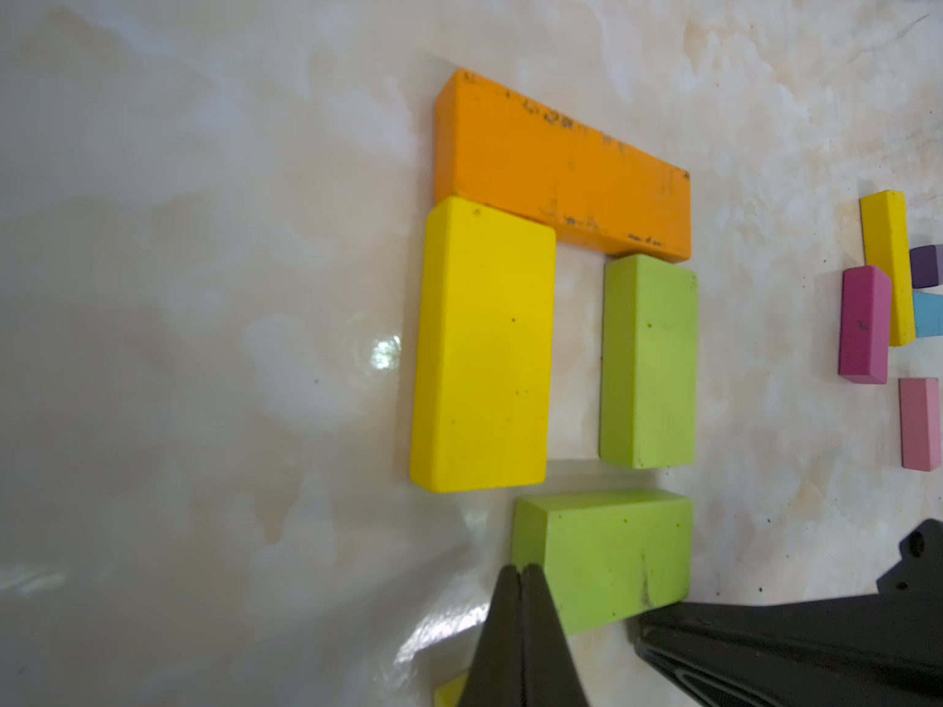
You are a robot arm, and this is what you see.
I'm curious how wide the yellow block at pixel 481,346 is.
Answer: 3.2 cm.
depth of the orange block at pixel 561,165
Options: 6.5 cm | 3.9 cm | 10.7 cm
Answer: 10.7 cm
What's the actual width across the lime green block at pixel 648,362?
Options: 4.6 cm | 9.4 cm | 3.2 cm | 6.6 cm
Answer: 3.2 cm
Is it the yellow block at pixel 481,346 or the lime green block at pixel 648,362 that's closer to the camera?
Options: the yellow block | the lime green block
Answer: the yellow block
